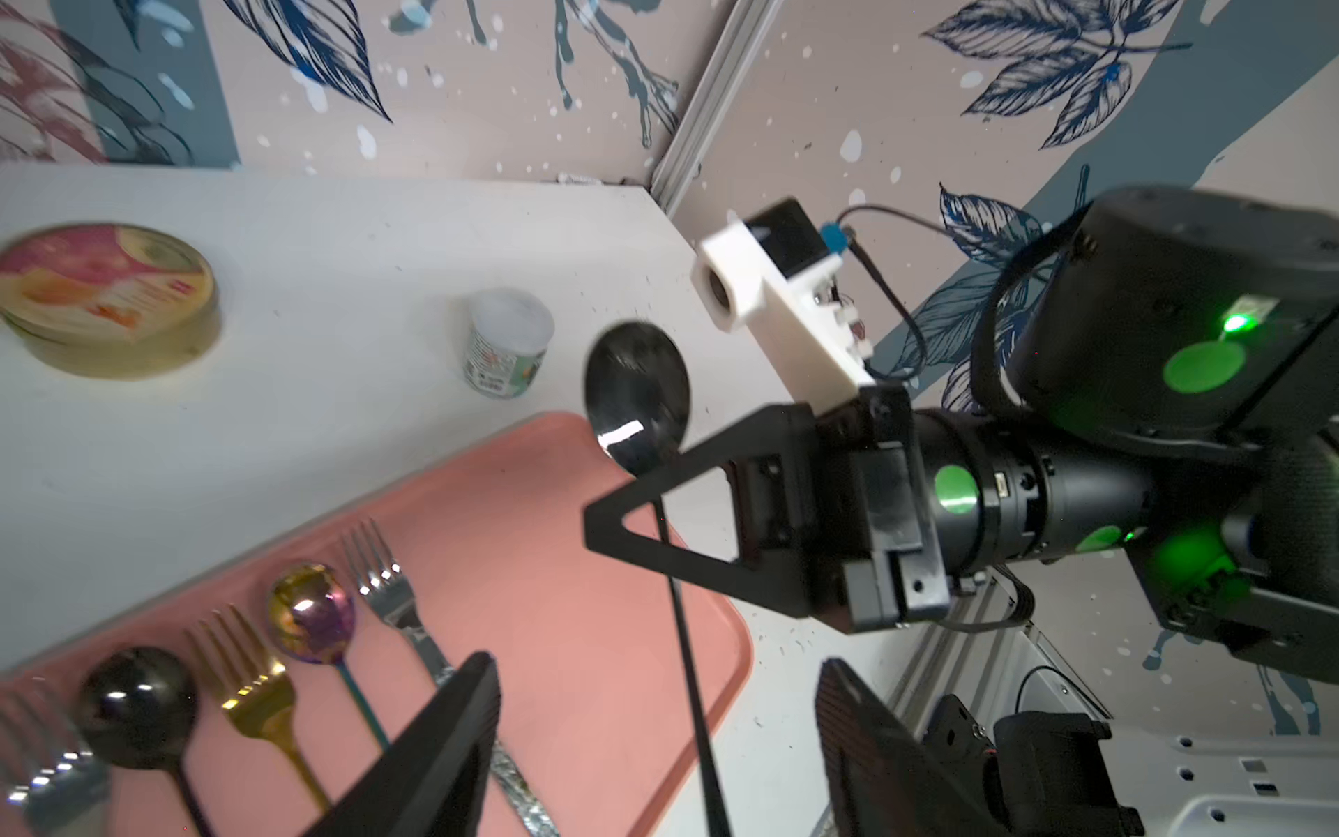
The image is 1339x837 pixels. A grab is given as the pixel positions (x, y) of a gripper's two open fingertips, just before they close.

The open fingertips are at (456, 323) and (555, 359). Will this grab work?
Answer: Yes

